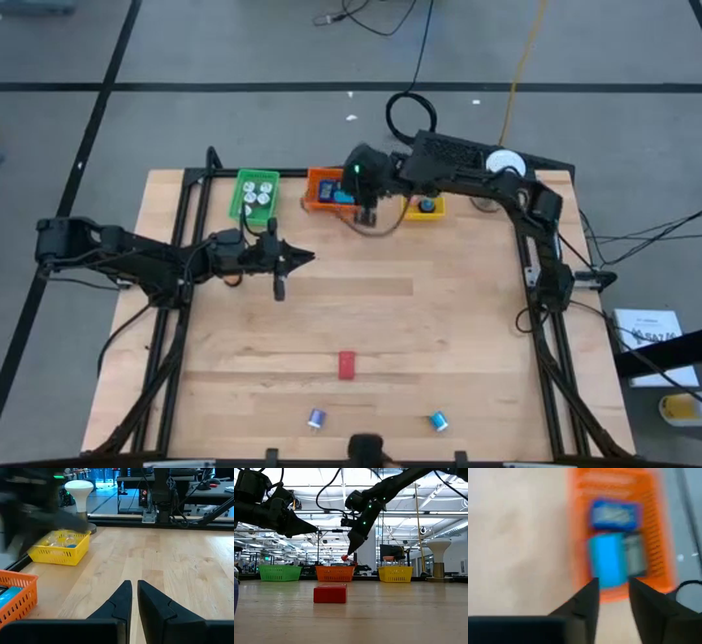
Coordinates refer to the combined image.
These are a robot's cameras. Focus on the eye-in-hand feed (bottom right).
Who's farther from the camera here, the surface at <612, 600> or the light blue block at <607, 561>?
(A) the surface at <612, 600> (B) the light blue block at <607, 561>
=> B
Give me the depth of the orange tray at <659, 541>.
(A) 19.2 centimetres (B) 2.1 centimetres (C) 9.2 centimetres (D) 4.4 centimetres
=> A
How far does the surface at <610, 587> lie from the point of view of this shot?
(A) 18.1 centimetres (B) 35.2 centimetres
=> A
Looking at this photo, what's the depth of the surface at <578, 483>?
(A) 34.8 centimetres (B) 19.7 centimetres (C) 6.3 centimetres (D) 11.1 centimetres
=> B
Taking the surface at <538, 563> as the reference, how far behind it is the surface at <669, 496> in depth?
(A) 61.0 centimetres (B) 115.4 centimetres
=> B
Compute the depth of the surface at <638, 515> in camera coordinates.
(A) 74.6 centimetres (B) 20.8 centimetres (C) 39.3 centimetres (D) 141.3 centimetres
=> B
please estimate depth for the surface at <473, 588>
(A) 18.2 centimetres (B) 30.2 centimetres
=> A
